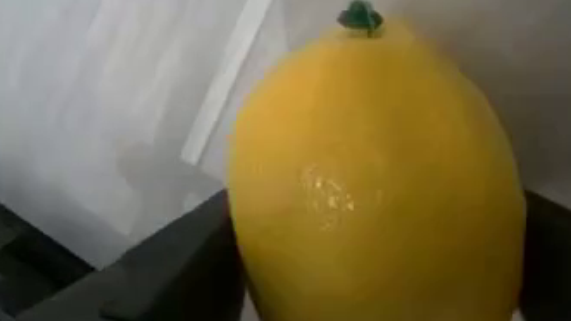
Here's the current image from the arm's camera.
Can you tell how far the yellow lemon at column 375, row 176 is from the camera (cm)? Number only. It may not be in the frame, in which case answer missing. 7.8
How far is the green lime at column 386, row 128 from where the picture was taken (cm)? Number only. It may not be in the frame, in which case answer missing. missing
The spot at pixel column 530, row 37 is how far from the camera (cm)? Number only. 10.3
